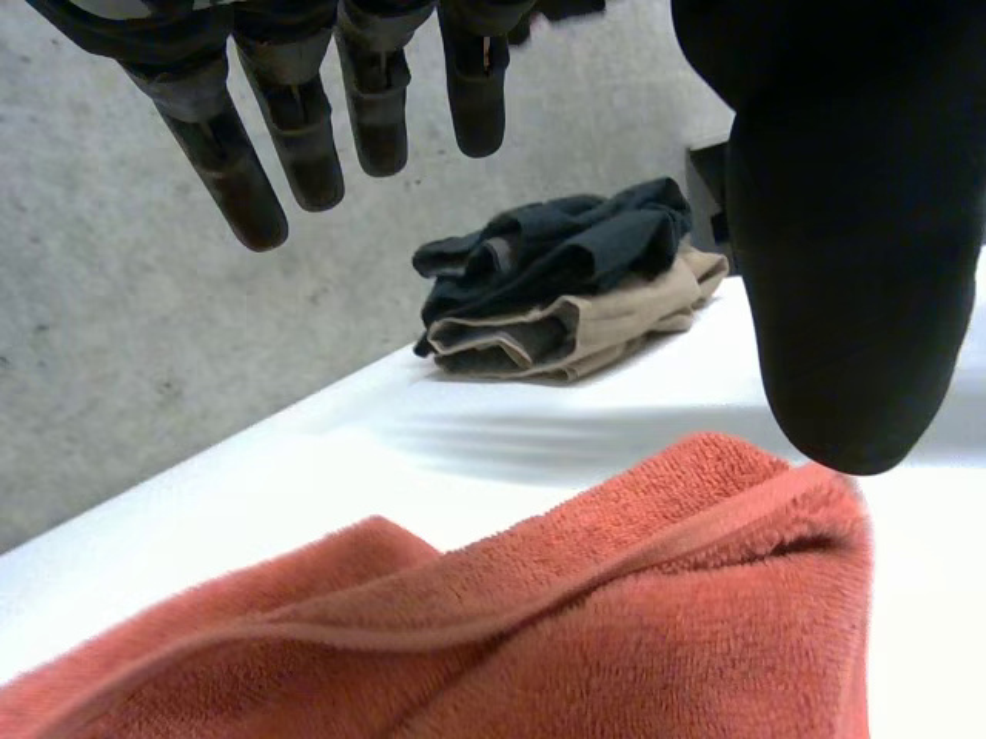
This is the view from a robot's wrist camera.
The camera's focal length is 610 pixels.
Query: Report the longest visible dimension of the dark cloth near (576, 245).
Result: Somewhere around 23.4cm.
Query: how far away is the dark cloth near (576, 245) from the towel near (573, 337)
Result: About 7.2cm, straight-line.
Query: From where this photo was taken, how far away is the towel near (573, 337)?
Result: Roughly 46.5cm.
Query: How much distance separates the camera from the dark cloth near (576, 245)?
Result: Around 43.3cm.
